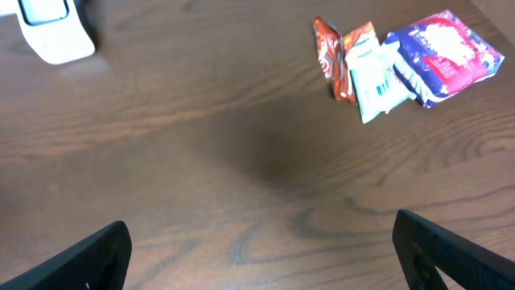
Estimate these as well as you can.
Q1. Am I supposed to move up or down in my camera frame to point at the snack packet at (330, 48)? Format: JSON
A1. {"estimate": "up"}

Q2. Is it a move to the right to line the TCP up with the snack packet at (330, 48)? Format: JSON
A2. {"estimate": true}

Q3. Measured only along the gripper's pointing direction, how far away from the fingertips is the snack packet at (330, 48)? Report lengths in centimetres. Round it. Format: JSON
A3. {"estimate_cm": 40}

